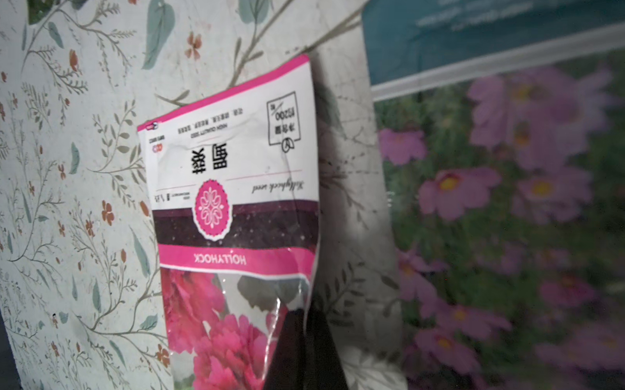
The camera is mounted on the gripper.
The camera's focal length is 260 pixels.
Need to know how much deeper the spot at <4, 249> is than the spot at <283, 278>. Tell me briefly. 246 mm farther.
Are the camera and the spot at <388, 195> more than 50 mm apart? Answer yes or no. yes
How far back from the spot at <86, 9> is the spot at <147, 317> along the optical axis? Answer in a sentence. It's 36 mm farther away.
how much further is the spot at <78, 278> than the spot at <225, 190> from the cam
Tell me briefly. By about 123 mm.
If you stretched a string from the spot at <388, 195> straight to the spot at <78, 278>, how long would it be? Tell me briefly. Best guess: 279 mm.
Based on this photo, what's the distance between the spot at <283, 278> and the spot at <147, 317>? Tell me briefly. About 135 mm.
